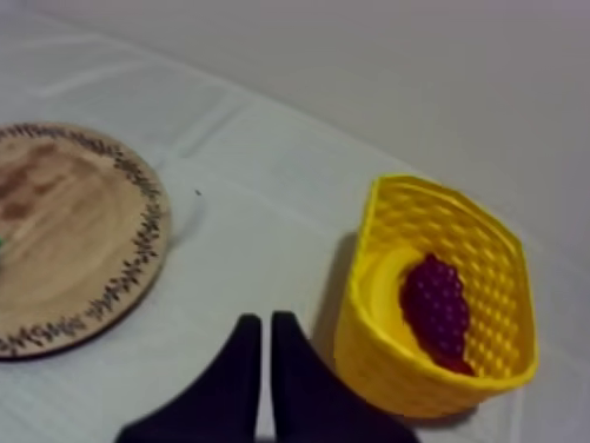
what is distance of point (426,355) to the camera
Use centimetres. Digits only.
42.6
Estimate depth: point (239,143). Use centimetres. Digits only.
57.7
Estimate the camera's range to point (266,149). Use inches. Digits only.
23.0
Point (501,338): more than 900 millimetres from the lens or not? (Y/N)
N.
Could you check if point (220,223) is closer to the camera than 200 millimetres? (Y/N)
N.
